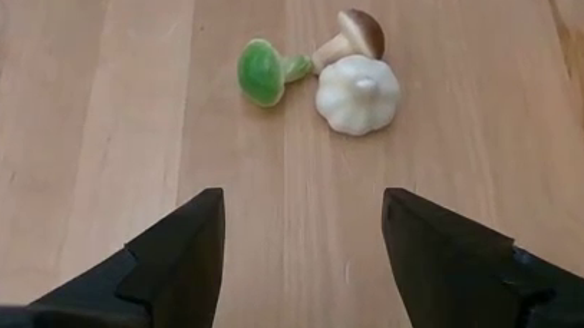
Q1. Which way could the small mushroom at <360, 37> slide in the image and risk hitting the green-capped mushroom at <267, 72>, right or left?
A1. left

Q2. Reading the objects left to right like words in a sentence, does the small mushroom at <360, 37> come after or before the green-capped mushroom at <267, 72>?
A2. after

